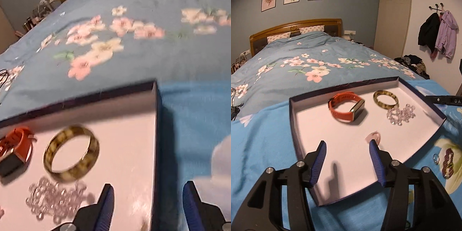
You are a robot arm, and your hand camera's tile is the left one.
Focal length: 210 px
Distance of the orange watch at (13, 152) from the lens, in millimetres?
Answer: The estimated depth of the orange watch at (13, 152) from the camera is 223 mm.
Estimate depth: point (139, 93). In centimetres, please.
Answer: Relative to the camera, point (139, 93) sits at a depth of 20.6 cm.
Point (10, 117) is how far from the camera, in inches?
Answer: The z-distance from the camera to point (10, 117) is 10.9 in.
